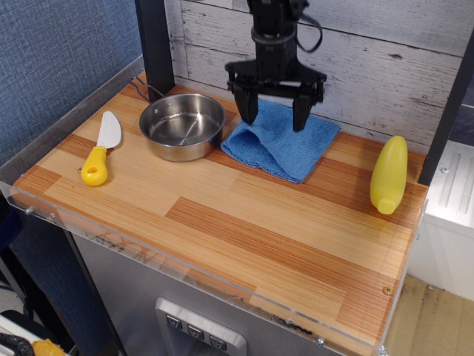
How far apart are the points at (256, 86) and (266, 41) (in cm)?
6.7
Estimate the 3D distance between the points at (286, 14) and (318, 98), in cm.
9.0
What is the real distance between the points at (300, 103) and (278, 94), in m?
0.026
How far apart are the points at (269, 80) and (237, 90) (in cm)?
4.0
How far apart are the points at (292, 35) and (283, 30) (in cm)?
1.1
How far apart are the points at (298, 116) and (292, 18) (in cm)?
10.1
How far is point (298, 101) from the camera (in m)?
0.438
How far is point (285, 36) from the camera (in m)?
0.396
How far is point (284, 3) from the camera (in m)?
0.376
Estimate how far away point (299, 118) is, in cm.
45.5
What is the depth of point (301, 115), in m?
0.450
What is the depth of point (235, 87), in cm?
45.4
